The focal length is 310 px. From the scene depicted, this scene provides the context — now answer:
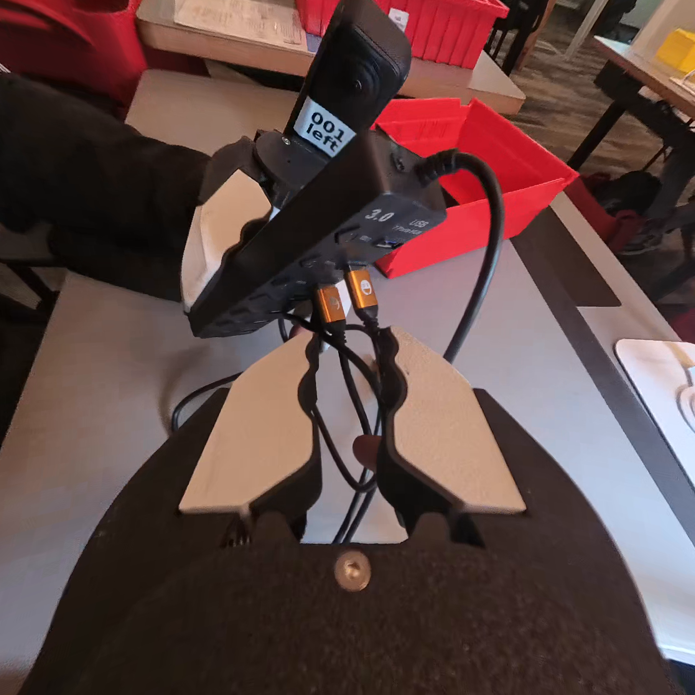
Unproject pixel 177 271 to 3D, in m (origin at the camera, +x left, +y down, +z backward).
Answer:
(0.168, -0.074, -0.308)

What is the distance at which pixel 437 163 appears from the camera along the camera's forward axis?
9.3 cm

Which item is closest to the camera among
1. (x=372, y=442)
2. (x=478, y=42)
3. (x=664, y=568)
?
(x=372, y=442)

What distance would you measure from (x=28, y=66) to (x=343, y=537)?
0.885 meters

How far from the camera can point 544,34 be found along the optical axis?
4.509 metres

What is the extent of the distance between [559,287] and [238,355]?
0.449 meters

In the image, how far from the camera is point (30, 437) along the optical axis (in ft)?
0.752

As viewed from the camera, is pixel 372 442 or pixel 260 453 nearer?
pixel 260 453

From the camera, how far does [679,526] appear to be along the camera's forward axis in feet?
0.939

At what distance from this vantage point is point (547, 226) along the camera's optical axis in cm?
52.7

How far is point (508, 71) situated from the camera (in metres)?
2.701

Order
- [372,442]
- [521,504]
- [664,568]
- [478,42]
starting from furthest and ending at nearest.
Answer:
[478,42] > [664,568] > [372,442] > [521,504]

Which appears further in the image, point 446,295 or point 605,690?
point 446,295

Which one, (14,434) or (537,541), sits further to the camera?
(14,434)

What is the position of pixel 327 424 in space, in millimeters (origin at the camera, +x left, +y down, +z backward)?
(18, 70, -276)

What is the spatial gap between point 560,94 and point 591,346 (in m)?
4.629

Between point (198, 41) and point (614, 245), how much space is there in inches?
83.13

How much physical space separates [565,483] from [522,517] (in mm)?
15

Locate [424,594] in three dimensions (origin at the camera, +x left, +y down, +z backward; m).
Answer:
(-0.012, 0.037, -0.046)

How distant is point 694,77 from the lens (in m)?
1.431

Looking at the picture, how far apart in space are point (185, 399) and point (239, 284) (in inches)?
6.38

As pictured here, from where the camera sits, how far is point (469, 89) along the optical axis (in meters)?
0.649

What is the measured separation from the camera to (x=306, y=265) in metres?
0.123
